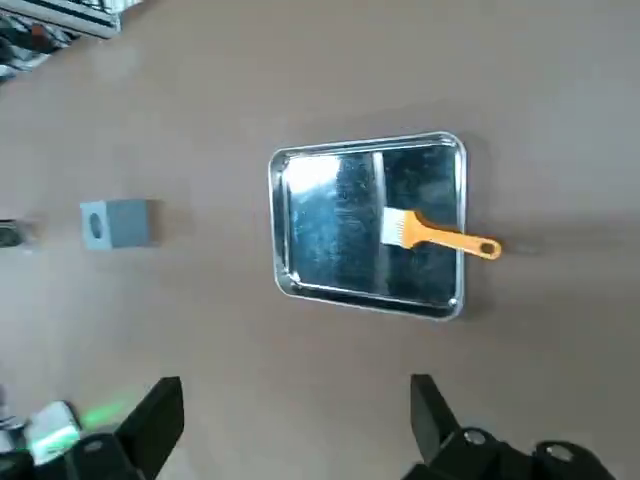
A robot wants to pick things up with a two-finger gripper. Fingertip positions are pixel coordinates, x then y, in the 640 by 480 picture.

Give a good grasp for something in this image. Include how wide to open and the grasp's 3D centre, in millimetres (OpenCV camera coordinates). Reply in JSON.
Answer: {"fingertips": [[446, 254], [447, 218]], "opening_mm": 40, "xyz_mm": [137, -5, 422]}

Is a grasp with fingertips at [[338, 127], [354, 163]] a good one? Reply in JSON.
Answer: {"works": false, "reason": "off_balance"}

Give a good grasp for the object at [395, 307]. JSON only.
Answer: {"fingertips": [[361, 290], [361, 312]]}

